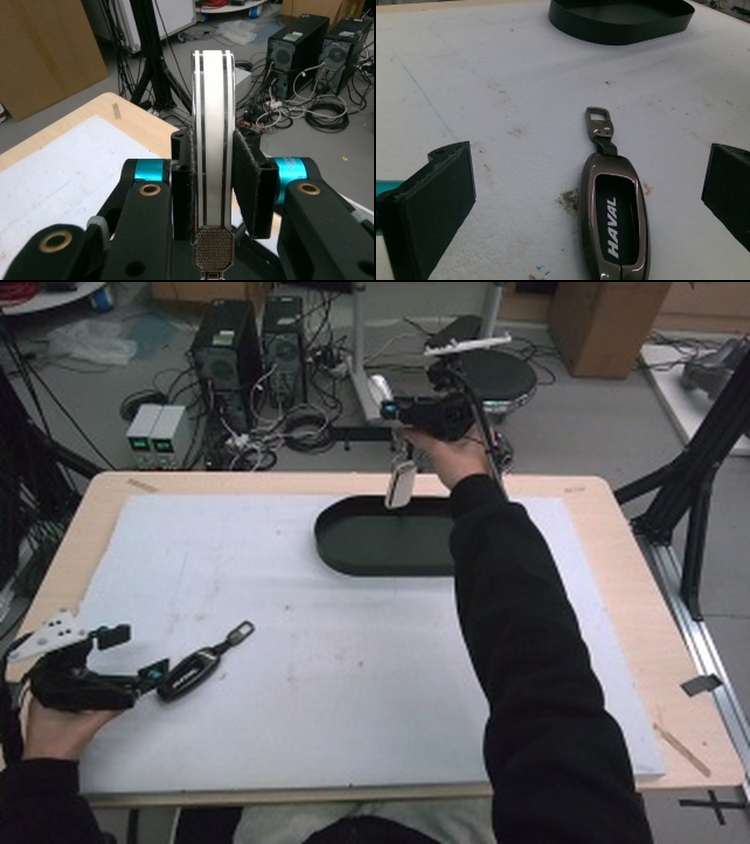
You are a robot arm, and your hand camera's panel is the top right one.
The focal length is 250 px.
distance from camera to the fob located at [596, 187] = 6.4 inches
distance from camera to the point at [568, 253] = 5.7 inches
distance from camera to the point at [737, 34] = 19.8 inches
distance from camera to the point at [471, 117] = 8.3 inches
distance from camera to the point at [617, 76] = 11.8 inches
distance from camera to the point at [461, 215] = 3.3 inches
